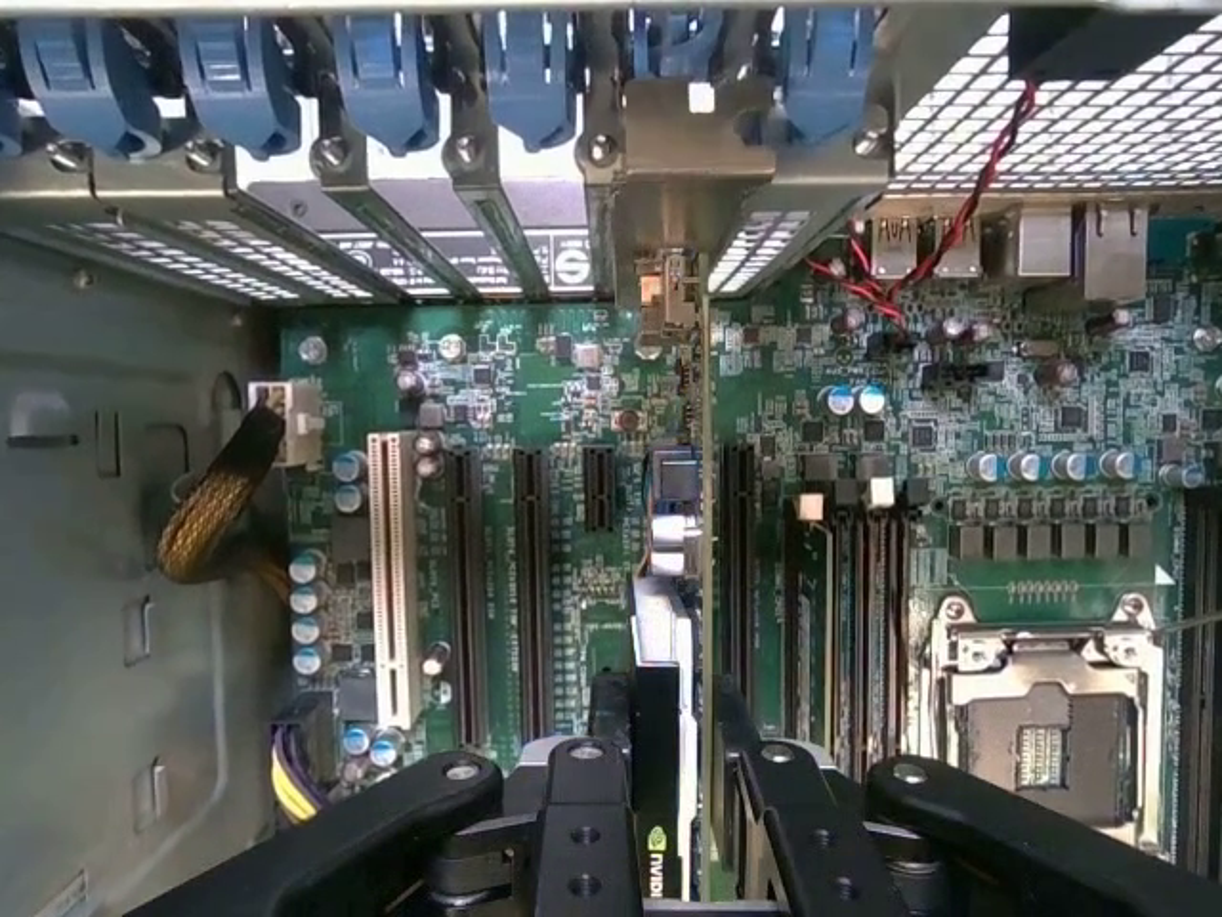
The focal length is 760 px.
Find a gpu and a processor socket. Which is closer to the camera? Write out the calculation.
Gpu: at (673, 526), depth ≈ 16.3 cm
Processor socket: at (1041, 734), depth ≈ 23.1 cm
Depths: 16.3 < 23.1
Closer: gpu
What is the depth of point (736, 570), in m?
0.22
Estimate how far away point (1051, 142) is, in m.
0.15
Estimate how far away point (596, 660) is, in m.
0.23
